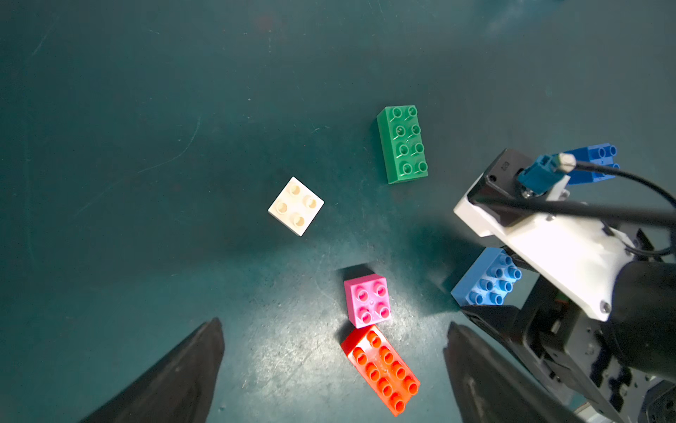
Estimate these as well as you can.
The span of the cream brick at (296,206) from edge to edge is 31 millimetres.
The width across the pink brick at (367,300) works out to 35 millimetres.
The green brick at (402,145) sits 207 millimetres from the camera.
